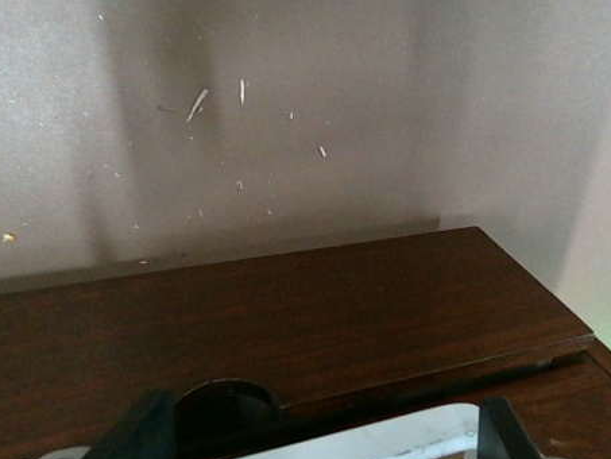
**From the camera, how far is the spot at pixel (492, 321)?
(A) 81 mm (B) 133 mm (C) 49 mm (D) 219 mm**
D

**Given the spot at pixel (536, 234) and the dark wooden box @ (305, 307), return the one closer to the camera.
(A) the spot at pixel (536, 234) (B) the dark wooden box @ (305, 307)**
B

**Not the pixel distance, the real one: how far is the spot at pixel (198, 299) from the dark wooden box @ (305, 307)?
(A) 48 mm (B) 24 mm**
A

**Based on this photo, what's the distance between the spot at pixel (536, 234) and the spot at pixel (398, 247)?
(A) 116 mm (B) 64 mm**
A

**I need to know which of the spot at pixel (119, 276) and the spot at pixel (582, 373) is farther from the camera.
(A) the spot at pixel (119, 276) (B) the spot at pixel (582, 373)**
A

